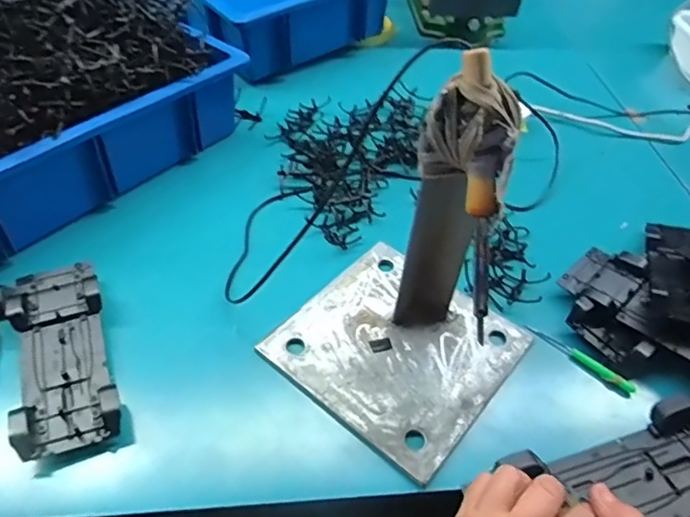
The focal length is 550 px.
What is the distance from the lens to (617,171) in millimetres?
788

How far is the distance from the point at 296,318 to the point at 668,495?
33.5cm

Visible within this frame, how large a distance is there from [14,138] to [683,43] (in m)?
1.038

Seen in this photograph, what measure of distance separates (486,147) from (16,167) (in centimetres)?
44.3

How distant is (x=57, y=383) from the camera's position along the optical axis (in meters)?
0.471

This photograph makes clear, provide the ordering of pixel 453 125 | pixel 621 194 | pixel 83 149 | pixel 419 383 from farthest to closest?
pixel 621 194, pixel 83 149, pixel 419 383, pixel 453 125

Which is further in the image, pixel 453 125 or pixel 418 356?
pixel 418 356

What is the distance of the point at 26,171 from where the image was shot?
1.772 ft

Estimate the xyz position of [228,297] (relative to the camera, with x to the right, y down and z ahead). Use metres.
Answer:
(-0.116, 0.039, 0.547)

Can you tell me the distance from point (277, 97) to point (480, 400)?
54.1 centimetres

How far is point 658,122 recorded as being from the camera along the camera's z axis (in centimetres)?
83.3

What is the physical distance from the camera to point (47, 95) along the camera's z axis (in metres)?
0.552

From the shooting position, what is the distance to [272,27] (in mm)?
784

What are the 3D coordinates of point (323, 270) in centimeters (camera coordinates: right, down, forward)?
(-2.4, 1.3, 59.8)

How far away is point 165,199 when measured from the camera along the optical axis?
67.6cm

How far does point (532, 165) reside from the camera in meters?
0.786

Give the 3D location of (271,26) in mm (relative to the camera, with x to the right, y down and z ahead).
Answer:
(-105, -332, 783)

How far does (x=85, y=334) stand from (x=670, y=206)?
29.02 inches

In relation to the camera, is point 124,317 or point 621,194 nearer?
point 124,317

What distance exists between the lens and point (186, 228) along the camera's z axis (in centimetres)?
64.0

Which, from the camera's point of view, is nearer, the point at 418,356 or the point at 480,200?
the point at 480,200

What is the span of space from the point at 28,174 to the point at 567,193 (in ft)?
2.206

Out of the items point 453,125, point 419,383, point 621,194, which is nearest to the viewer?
point 453,125
